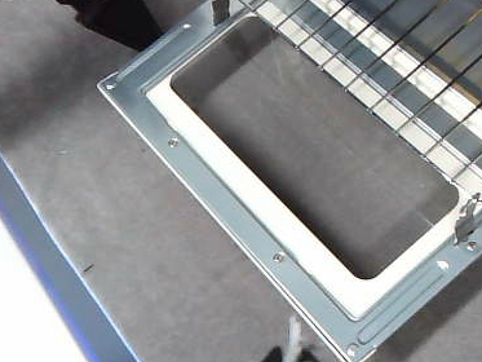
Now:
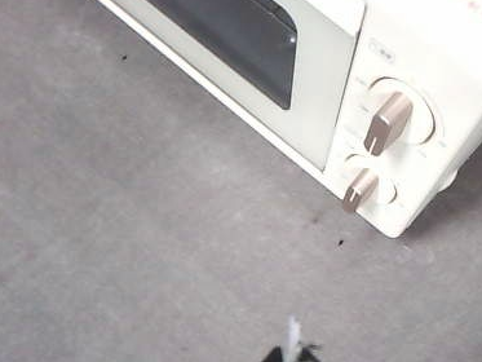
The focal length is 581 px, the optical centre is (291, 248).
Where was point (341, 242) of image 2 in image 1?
out of view
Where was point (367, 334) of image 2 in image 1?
out of view
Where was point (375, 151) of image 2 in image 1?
out of view
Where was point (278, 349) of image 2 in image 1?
on the gripper
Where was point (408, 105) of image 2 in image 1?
out of view
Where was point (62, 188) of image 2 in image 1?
[275, 195]
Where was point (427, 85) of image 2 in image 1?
out of view
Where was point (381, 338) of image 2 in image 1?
out of view
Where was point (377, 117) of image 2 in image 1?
out of view
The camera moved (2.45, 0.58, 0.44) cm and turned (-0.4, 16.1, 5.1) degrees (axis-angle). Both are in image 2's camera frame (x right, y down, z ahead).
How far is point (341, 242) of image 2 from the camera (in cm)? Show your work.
In image 1: out of view, so can't triangulate
Estimated depth ≈ 41.4 cm
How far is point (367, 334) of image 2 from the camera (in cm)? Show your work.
In image 1: out of view, so can't triangulate
Estimated depth ≈ 39.2 cm
